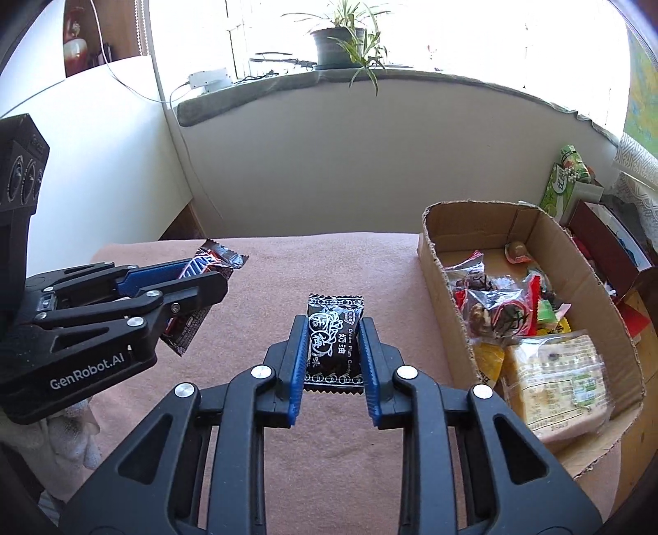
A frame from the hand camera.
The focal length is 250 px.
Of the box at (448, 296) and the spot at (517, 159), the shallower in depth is the box at (448, 296).
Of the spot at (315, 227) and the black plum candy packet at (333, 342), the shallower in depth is the black plum candy packet at (333, 342).
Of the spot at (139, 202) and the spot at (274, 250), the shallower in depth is the spot at (274, 250).
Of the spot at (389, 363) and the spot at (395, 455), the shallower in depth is the spot at (389, 363).
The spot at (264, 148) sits 62 cm from the camera.
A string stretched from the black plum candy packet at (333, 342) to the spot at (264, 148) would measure 63 cm.
